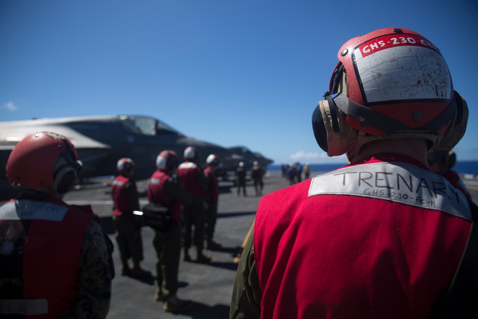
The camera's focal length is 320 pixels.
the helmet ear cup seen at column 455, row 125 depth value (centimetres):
59.3
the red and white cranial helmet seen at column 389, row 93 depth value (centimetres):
53.8
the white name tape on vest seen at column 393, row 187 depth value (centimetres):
48.2
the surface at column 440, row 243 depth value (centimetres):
43.2
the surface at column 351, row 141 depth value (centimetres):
59.5
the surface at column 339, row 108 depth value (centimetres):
58.3
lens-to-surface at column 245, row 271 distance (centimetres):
55.6
